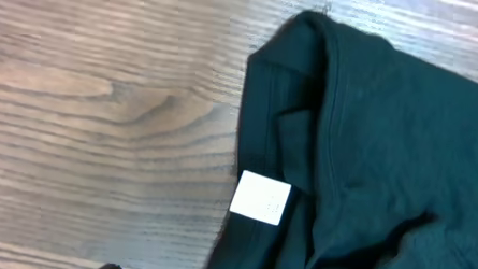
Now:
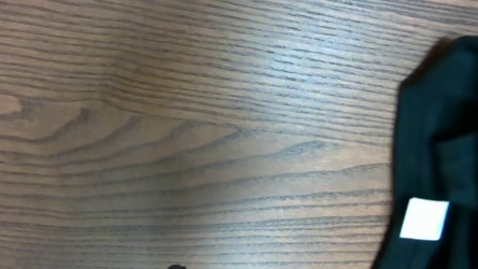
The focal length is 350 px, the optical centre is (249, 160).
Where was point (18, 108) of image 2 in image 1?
[109, 90]
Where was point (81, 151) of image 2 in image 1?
[161, 136]
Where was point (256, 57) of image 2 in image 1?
hidden
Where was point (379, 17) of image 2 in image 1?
[457, 29]
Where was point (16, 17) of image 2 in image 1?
[121, 7]
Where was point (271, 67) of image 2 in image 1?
hidden
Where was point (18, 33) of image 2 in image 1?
[121, 22]
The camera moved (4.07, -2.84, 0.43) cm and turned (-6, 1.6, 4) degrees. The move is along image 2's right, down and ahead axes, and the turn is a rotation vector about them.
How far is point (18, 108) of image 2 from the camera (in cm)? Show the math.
Match in image 1: (109, 90)
Lens distortion: small
With the camera's turn undone = (109, 90) rotated by (6, -1.6, -4) degrees = (88, 61)
Shift in x = 88 - 18 = 70 px
Pixels from centre = 88 - 249 = -161 px
Depth = (focal length * move right - pixels from centre * move ahead) / shift = (350 * 4.07 - (-161) * 0.43) / 70 = (1424.5 - (-69.23)) / 70 = 1493.73 / 70 = 21.3 cm
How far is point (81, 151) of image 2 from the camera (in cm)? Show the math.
Match in image 1: (161, 136)
Lens distortion: small
With the camera's turn undone = (161, 136) rotated by (6, -1.6, -4) degrees = (147, 105)
Shift in x = 147 - 81 = 66 px
Pixels from centre = 147 - 249 = -102 px
Depth = (focal length * move right - pixels from centre * move ahead) / shift = (350 * 4.07 - (-102) * 0.43) / 66 = (1424.5 - (-43.86)) / 66 = 1468.36 / 66 = 22.2 cm
